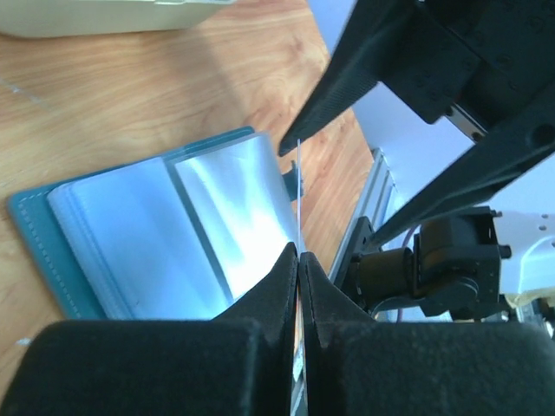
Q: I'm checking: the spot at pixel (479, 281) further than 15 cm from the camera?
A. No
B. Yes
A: B
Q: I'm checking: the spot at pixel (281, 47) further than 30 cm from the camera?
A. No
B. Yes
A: B
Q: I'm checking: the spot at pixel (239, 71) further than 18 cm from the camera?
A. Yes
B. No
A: A
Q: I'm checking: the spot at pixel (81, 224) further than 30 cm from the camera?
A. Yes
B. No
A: B
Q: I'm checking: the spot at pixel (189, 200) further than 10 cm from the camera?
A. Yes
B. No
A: A
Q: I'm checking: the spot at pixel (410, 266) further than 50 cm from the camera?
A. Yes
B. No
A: B
